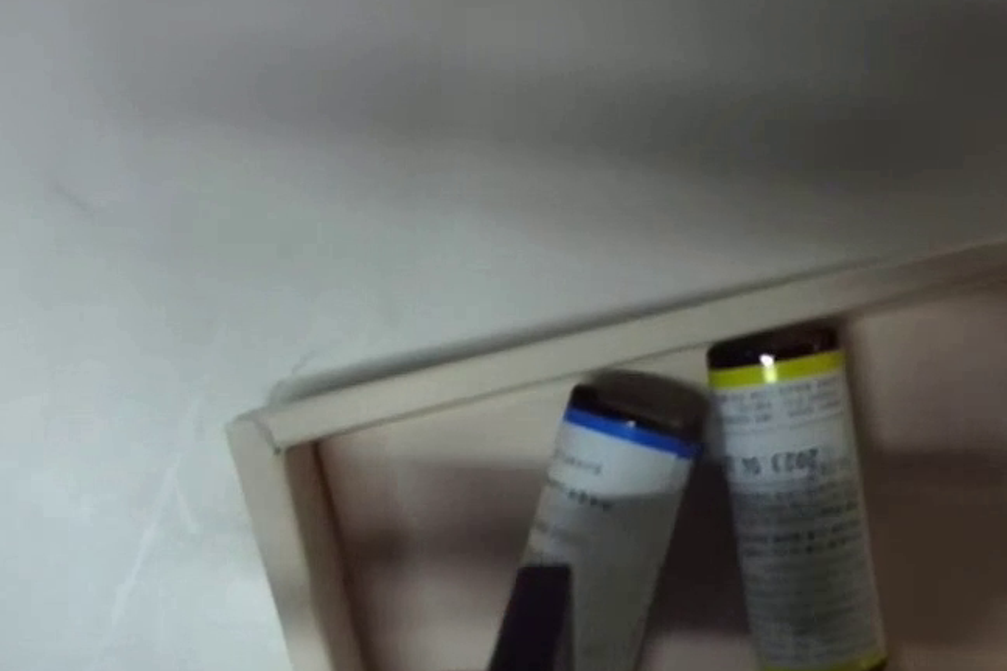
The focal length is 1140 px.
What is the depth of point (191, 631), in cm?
20.3
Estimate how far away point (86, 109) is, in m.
0.190
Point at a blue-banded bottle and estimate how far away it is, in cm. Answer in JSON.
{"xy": [620, 525], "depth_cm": 18.8}
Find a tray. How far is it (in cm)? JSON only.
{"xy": [543, 362], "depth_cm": 19.3}
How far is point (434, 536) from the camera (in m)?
0.204
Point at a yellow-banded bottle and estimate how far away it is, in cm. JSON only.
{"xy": [802, 525], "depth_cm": 19.2}
